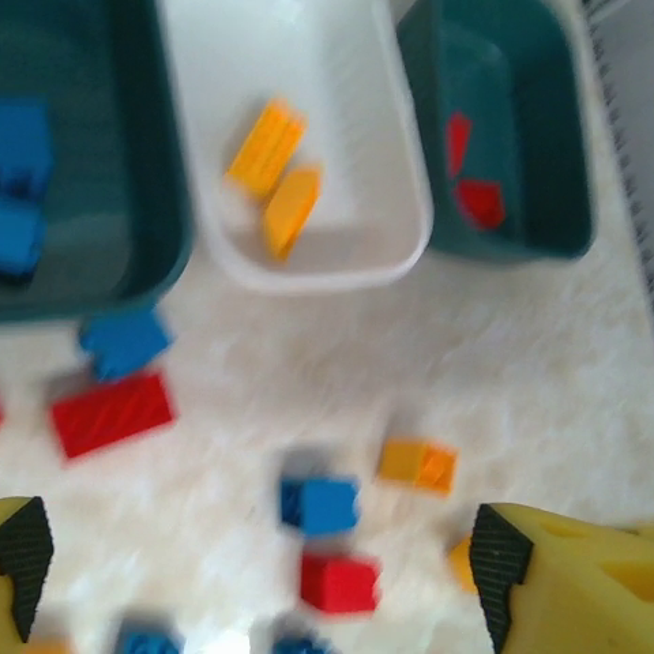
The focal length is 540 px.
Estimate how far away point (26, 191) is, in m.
0.29
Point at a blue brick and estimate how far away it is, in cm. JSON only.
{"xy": [15, 130], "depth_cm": 27.6}
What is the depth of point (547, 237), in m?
0.46
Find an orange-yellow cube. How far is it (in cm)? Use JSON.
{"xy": [270, 146], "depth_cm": 35.9}
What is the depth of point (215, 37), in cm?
37.5
